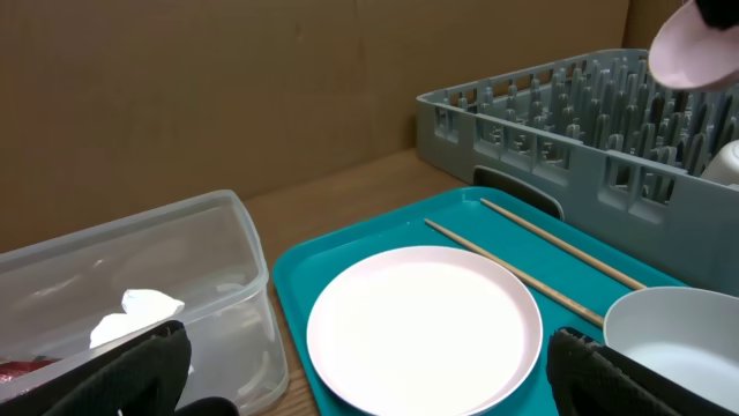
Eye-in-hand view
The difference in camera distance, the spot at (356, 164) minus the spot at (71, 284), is 32 cm.
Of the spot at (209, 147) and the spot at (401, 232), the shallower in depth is the spot at (401, 232).
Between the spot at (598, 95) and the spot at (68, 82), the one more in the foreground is the spot at (68, 82).
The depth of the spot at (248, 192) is 61 cm.
